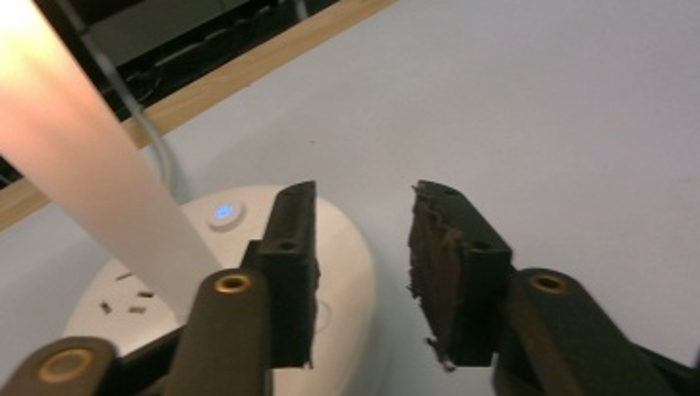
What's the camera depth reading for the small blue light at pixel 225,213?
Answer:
Somewhere near 17 cm.
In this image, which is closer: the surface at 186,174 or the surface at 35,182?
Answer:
Going with the surface at 35,182.
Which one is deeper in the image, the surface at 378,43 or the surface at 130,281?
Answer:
That's the surface at 378,43.
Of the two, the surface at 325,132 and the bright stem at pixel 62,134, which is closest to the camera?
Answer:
I'd say the bright stem at pixel 62,134.
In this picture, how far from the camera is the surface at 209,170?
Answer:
Somewhere near 24 cm.
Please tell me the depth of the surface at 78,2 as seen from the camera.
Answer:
It's about 136 cm away.
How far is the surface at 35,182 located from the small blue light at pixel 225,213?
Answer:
It's about 9 cm.
